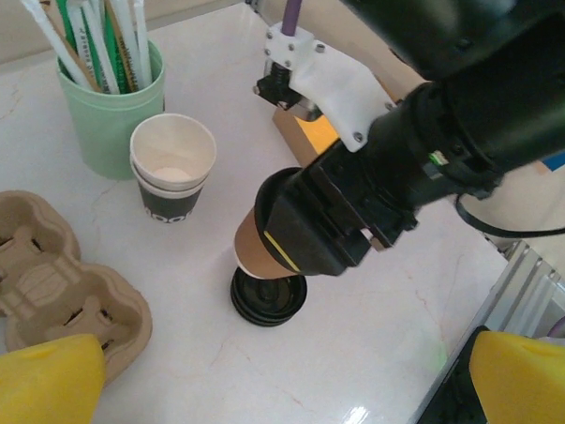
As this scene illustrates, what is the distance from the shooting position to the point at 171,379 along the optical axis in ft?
1.312

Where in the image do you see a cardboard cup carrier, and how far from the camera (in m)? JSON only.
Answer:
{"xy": [55, 281], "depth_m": 0.340}

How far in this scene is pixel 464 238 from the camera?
626 millimetres

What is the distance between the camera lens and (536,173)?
59.3cm

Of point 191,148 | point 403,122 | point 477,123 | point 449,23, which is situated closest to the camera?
point 449,23

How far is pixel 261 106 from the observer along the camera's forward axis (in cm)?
62.5

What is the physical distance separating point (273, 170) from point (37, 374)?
1.674 feet

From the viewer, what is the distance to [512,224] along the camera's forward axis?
26.20 inches

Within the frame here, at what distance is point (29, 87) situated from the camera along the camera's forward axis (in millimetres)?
511

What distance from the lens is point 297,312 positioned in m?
0.479

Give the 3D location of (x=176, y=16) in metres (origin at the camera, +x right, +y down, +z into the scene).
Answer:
(-0.197, -0.363, 0.681)

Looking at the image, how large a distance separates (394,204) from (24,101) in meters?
0.529

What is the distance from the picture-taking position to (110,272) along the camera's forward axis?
35.7 cm

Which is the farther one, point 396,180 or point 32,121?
point 32,121

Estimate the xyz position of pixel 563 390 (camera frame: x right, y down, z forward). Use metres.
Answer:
(0.050, 0.032, 0.065)

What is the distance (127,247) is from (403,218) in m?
0.356

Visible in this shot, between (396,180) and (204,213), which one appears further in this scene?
(204,213)

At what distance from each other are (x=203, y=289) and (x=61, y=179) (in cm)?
23.0
